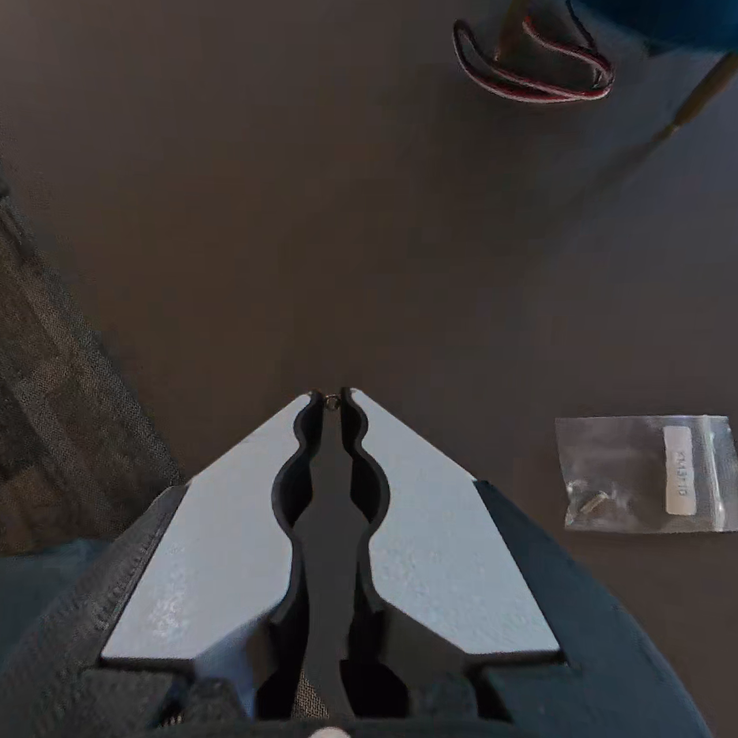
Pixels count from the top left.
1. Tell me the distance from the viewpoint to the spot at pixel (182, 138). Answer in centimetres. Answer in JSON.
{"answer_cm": 19.1}
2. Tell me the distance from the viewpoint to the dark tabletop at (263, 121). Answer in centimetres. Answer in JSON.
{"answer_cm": 19.5}
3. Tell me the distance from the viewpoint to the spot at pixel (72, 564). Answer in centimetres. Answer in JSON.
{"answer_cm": 43.3}
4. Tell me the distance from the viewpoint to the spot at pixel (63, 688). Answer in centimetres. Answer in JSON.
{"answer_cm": 5.2}
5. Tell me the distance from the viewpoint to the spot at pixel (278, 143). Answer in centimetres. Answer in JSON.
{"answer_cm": 19.3}
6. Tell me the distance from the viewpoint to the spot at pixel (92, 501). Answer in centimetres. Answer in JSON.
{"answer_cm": 112.5}
